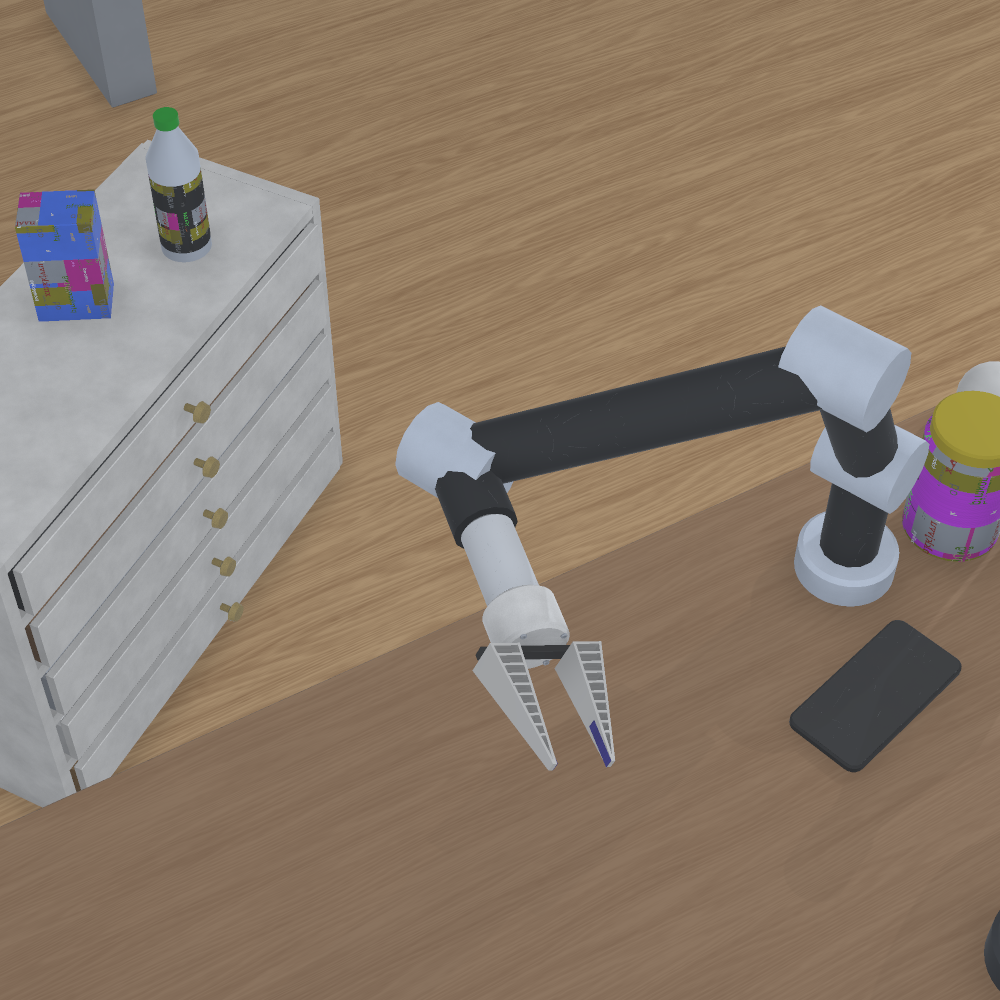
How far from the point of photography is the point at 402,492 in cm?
279.7

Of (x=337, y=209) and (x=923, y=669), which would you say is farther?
(x=337, y=209)

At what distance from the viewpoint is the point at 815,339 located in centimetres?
132.4

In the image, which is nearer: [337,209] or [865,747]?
[865,747]

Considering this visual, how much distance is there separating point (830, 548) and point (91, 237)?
1.030 m

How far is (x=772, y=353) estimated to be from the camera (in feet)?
4.435

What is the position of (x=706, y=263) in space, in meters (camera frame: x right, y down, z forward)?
(0.346, -0.397, 3.130)

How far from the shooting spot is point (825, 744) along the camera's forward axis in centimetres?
151.2

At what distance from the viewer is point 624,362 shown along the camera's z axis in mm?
2978

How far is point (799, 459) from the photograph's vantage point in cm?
284.4

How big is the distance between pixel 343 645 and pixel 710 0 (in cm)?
166.8

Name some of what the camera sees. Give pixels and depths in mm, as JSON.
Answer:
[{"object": "jar", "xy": [958, 480], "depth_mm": 1563}]

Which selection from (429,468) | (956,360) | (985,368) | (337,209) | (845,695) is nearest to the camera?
(429,468)

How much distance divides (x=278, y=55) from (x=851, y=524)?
223.7 cm

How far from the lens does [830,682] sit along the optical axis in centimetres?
155.1

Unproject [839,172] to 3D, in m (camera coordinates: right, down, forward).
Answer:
(0.598, -0.577, 3.286)

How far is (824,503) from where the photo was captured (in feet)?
5.543

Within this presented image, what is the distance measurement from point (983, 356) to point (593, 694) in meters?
1.842
